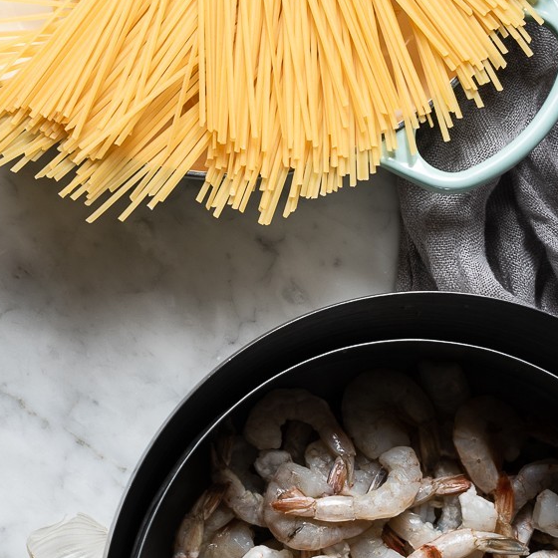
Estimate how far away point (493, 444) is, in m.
0.78
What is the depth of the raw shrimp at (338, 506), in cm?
75.3
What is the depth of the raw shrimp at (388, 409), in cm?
78.4
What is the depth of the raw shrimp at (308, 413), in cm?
77.0
